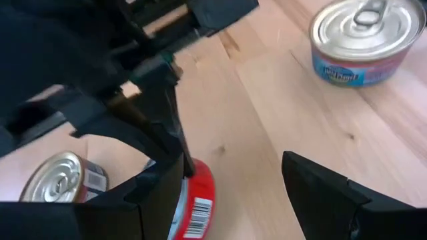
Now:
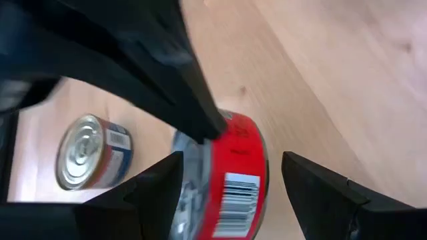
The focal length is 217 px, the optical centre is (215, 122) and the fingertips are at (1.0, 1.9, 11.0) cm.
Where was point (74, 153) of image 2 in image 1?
[45, 190]
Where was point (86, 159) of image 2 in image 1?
[56, 198]
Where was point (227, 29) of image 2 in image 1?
[214, 93]
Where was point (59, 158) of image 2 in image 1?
[25, 194]
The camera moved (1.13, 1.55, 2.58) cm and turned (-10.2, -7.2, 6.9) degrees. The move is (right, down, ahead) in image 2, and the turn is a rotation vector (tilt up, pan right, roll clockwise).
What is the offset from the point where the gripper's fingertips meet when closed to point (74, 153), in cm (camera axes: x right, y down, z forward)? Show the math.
Match in image 1: (45, 190)
Lens distortion: small
Without the rotation = (45, 190) rotated by (10.2, 7.2, -6.9) degrees = (97, 162)
Disparity in x = 97 - 74 = 23 px
Pixels from centre = 97 - 215 = -118 px
Depth = (focal length * move right - pixels from centre * move ahead) / disparity = (217 * 1.13 - (-118) * 2.58) / 23 = (245.21 - (-304.44)) / 23 = 549.65 / 23 = 23.9 cm
Right of the camera ≈ -15.8 cm
Down from the camera ≈ 3.5 cm
Offset = (right, down, depth) - fingertips = (-15.8, 3.5, 23.9) - (1.0, 1.9, 11.0) = (-16.8, 1.6, 12.9) cm
Would closing now pinch that exact spot? no
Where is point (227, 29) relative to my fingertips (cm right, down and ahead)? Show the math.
Match in image 1: (214, 93)
Lens distortion: small
Without the rotation = (214, 93) rotated by (10.2, 7.2, -6.9) degrees = (236, 51)
Disparity in y = 51 - 29 = 22 px
Pixels from centre = 51 - 122 = -71 px
Depth = (focal length * move down - pixels from centre * move ahead) / disparity = (217 * 1.55 - (-71) * 2.58) / 22 = (336.35 - (-183.18)) / 22 = 519.53 / 22 = 23.6 cm
Right of the camera = (x - centre x) * depth / focal length = (227 - 215) * 23.6 / 217 = 1.3 cm
Down from the camera = (y - centre y) * depth / focal length = (29 - 122) * 23.6 / 217 = -10.1 cm
Offset = (right, down, depth) - fingertips = (1.3, -10.1, 23.6) - (1.0, 1.9, 11.0) = (0.3, -12.0, 12.6) cm
Would closing now pinch that exact spot? no
